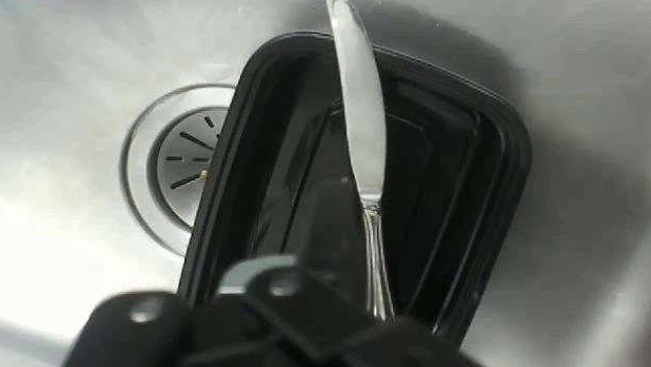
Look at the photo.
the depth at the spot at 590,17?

0.369 m.

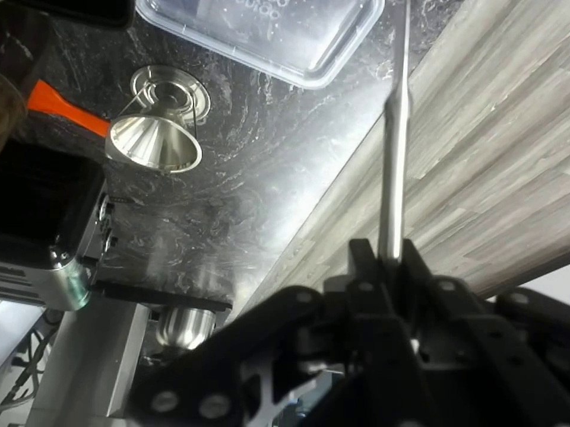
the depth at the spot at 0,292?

0.789 m.

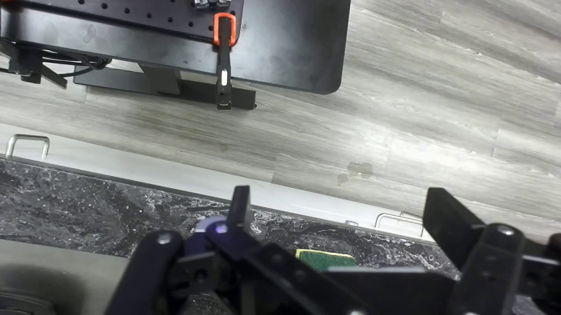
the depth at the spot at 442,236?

0.145 m.

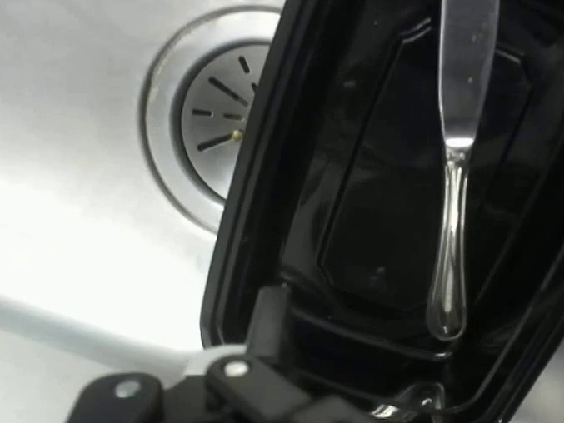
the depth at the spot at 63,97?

0.296 m.

